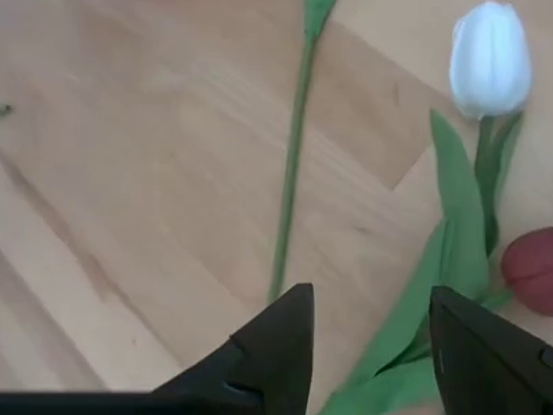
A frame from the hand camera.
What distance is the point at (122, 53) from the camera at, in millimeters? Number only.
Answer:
283
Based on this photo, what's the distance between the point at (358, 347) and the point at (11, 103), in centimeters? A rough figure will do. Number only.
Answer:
28
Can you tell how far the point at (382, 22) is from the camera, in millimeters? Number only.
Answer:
215
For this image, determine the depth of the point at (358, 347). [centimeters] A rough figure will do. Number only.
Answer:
20
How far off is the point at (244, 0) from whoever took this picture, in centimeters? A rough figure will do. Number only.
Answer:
25
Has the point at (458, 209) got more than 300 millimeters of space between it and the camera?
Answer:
No.
